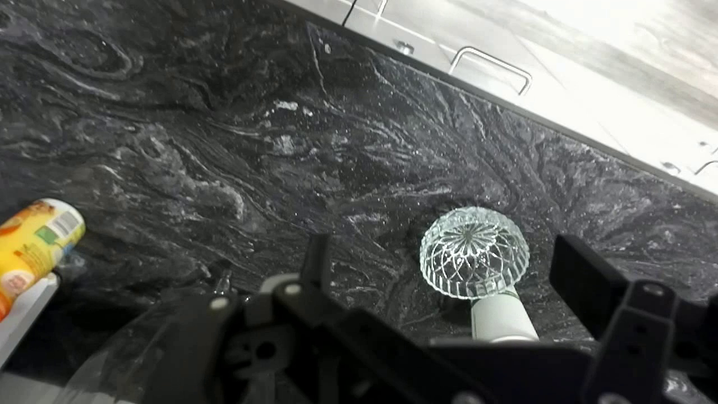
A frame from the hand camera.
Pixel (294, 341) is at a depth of 11.4 centimeters.
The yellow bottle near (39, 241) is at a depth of 45.9 centimeters.
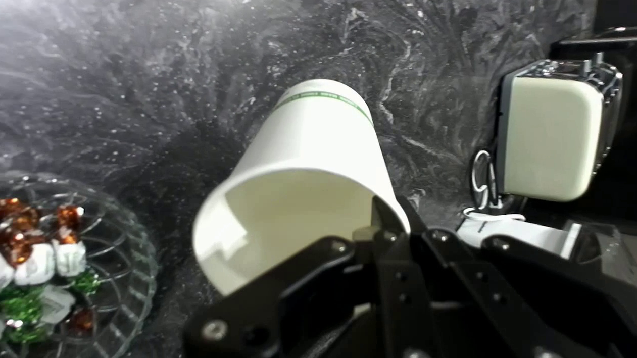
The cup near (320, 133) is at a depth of 15.5 centimeters.
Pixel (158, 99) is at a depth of 26.3 centimeters.
